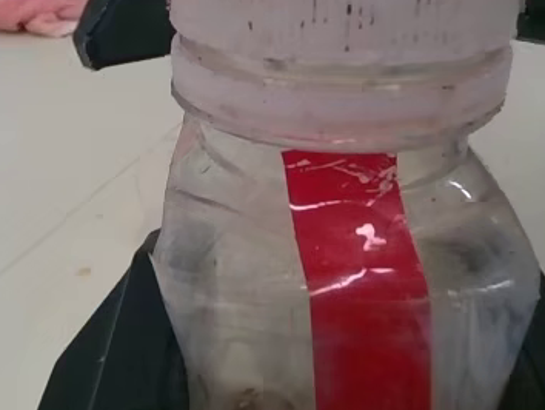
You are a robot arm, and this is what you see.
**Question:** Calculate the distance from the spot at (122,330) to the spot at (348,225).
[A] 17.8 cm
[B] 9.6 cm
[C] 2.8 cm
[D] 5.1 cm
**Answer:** C

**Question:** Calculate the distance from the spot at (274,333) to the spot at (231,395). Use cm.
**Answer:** 0.9 cm

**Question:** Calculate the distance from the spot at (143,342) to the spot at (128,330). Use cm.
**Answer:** 0.3 cm

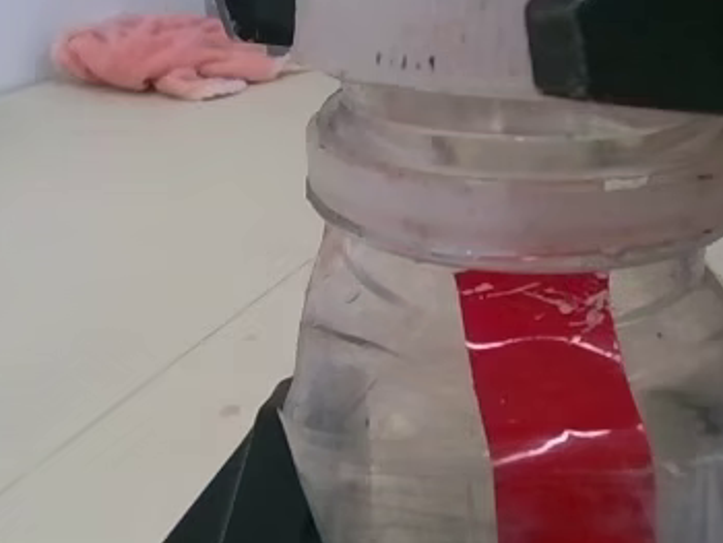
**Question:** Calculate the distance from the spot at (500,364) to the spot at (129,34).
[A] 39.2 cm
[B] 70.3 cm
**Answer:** B

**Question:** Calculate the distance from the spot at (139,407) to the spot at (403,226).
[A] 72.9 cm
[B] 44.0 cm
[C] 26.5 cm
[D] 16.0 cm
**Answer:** C

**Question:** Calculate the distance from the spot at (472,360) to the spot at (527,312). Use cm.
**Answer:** 0.6 cm

